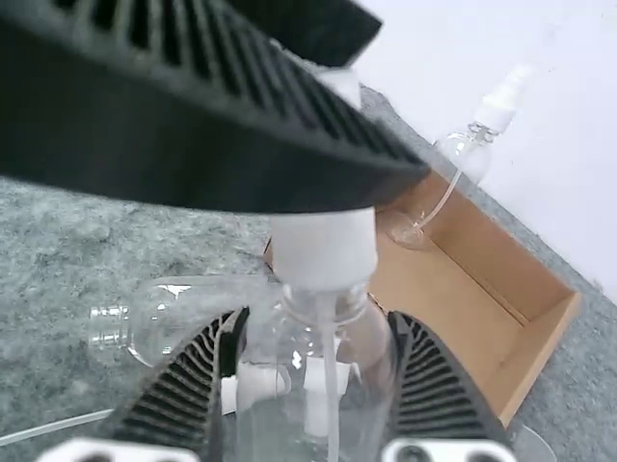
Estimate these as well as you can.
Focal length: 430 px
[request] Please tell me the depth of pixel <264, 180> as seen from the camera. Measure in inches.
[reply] 1.8 inches
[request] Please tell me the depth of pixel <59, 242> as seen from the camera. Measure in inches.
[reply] 8.9 inches
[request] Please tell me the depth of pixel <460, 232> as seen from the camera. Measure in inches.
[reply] 13.4 inches
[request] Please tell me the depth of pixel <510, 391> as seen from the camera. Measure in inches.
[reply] 8.7 inches
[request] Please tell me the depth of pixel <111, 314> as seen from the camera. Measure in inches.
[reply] 8.3 inches
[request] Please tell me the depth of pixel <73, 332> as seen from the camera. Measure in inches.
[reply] 7.8 inches
